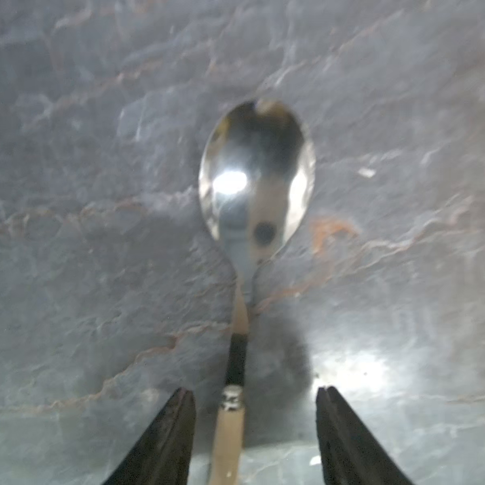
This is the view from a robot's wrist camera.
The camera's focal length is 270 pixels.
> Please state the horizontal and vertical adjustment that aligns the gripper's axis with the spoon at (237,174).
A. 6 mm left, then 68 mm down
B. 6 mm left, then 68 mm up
B. 6 mm left, then 68 mm up
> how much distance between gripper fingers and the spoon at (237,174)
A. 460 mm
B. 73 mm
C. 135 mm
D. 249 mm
B. 73 mm
